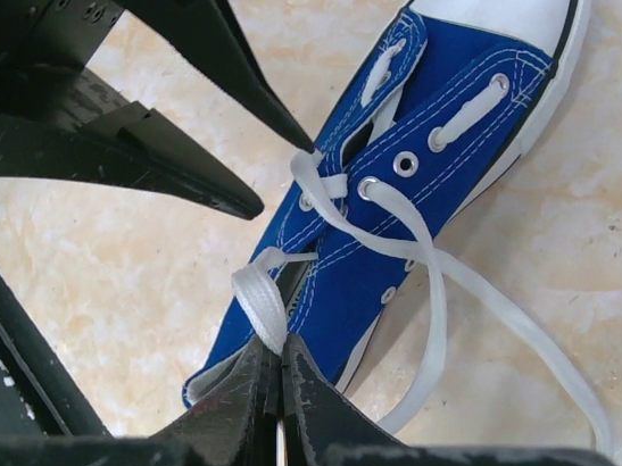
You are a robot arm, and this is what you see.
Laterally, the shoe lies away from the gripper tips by 2.5 inches right.
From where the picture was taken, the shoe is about 7.4 inches away.
